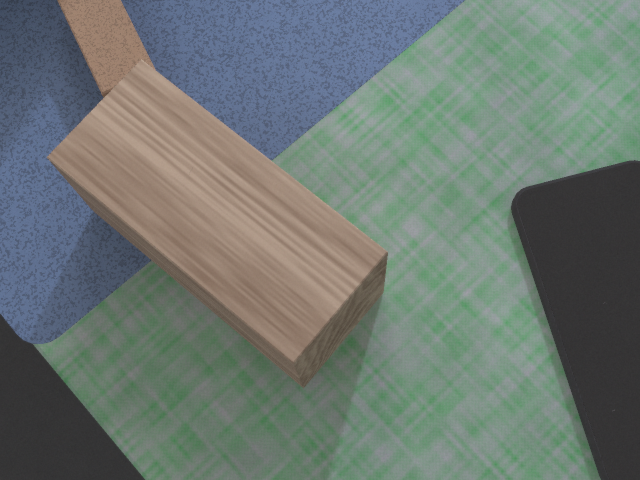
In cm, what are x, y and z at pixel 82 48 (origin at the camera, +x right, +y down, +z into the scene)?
(-11.9, -9.6, 46.3)

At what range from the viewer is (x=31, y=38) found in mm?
498

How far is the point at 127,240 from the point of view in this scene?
1.519 feet

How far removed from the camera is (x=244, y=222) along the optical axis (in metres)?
0.386

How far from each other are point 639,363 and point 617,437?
3.6 cm

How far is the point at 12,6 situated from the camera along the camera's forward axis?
504mm

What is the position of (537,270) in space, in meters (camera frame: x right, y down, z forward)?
(0.104, 0.015, 0.442)

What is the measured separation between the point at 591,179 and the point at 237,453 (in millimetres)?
216

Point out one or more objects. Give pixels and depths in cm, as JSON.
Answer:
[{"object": "block", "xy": [223, 221], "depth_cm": 38.6}]

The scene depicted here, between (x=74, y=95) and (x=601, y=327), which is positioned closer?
(x=601, y=327)

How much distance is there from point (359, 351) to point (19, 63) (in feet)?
0.779

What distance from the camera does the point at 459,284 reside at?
45.0 cm

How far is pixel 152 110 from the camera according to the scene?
0.402 m

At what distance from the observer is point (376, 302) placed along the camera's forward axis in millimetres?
449

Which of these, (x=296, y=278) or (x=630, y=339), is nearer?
(x=296, y=278)

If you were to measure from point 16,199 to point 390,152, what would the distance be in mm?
192

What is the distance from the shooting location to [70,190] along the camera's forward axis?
1.548 ft

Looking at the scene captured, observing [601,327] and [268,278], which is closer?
[268,278]
